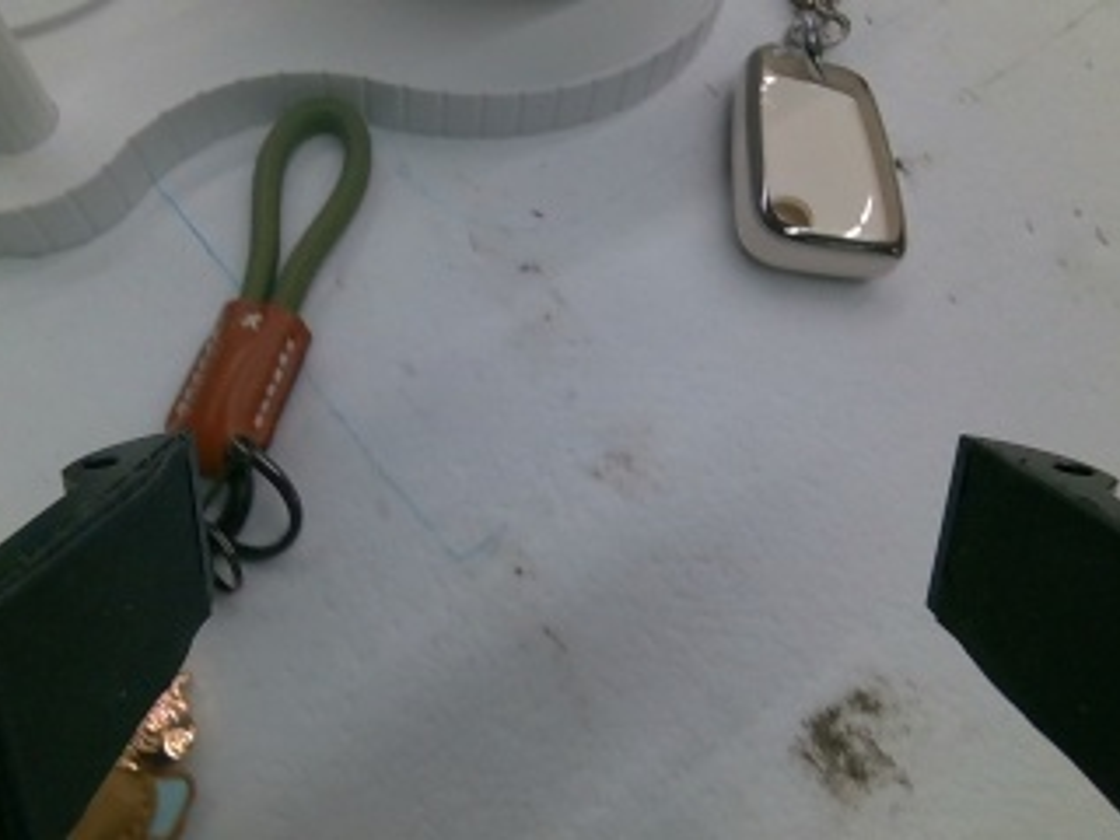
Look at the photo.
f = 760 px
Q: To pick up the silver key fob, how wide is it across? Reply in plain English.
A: Best guess: 4.2cm.
